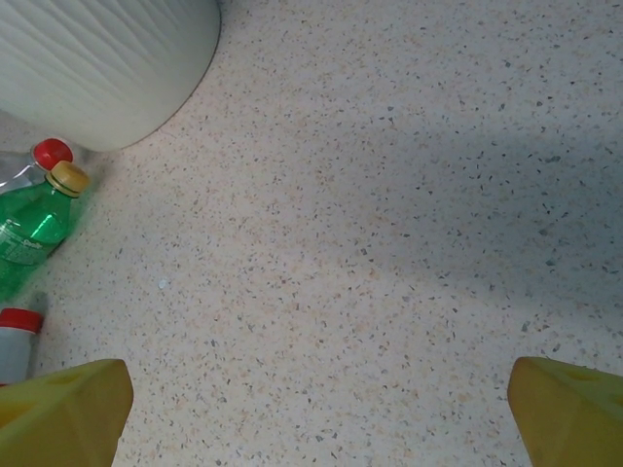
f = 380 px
the green bottle near (35, 211) offset from the gripper tips along pointing direction - 0.242 m.
the green bottle near (35, 211) left-right relation to gripper - Left.
the small bottle near (20, 325) L/R of the fingertips - Left.
remaining stroke from fingertips to the small bottle near (20, 325) - 0.189 m.
